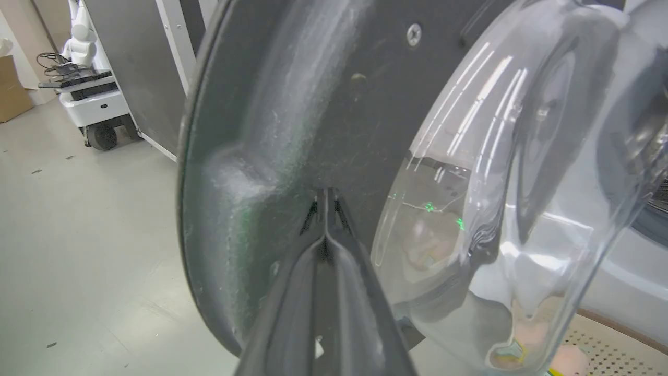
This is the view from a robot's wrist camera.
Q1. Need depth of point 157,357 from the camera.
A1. approximately 58.6 centimeters

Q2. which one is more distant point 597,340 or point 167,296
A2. point 167,296

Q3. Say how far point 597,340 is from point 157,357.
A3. approximately 92.8 centimeters

